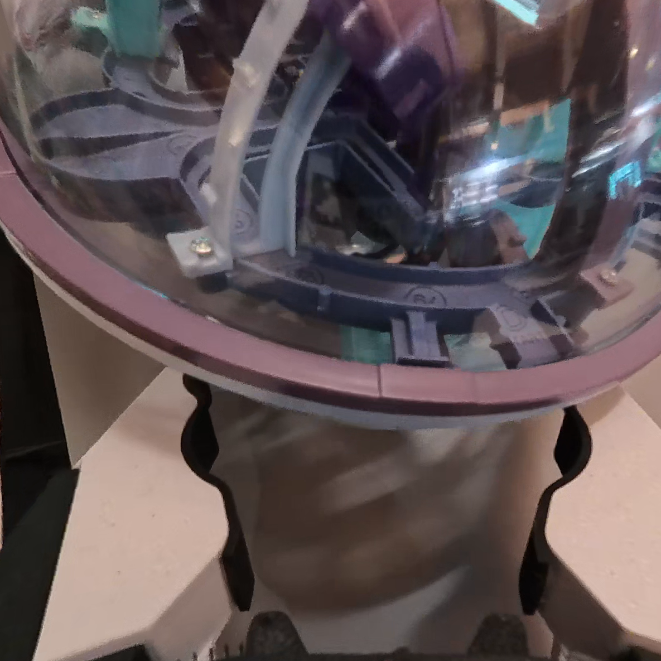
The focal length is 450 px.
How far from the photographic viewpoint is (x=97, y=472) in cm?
8.6

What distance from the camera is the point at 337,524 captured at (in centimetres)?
14.9

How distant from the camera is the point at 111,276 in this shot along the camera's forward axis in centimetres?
7.7

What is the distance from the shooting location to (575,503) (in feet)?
0.227

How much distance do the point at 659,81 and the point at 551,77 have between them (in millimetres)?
18

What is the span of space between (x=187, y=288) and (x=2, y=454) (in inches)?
8.94

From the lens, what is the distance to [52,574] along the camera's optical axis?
68mm

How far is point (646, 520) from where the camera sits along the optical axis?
0.212 feet

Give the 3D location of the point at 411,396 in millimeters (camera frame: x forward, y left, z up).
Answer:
(68, -13, -11)

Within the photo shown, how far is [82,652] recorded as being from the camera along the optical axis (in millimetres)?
57

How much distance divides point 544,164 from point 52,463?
0.853 feet

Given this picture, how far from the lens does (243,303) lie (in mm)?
73

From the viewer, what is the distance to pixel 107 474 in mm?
86

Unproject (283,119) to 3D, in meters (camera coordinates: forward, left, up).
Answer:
(0.067, 0.006, 0.028)

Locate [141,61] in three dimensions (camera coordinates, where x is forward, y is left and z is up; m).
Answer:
(0.071, 0.025, 0.037)
